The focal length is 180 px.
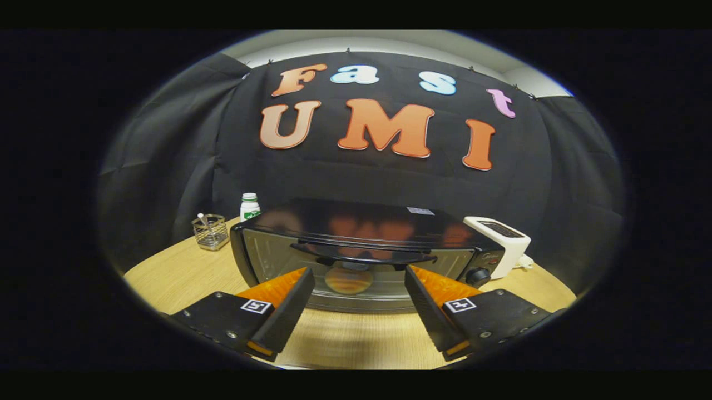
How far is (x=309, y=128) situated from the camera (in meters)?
0.62

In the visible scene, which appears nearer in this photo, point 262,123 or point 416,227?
point 416,227

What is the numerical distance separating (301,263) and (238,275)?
0.854ft

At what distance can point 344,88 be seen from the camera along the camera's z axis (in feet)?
1.86

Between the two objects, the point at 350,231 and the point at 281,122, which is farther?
the point at 281,122

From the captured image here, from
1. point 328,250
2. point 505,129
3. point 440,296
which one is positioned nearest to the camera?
point 440,296

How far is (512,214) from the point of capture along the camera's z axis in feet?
2.18

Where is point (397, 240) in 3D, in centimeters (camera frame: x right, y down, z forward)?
(4.6, 4.8, 21.8)

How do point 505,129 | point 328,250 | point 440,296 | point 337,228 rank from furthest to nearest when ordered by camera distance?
point 505,129
point 337,228
point 328,250
point 440,296

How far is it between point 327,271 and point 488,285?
0.42m

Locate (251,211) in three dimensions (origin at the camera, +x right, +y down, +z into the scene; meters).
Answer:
(-0.247, 0.012, 0.359)

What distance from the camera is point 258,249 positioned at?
202 millimetres

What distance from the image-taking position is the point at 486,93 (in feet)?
1.70

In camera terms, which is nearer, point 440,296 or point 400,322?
point 440,296

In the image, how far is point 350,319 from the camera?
0.26 m

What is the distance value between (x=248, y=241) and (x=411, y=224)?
0.24m

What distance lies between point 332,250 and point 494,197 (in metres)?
0.78

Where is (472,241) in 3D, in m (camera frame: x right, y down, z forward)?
(0.157, 0.056, 0.219)

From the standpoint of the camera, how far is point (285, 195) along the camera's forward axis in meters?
0.71

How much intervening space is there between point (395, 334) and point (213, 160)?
1.06 meters

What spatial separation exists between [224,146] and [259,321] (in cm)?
95.8

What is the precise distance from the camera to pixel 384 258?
0.18 metres

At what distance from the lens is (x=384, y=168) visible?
0.65 meters
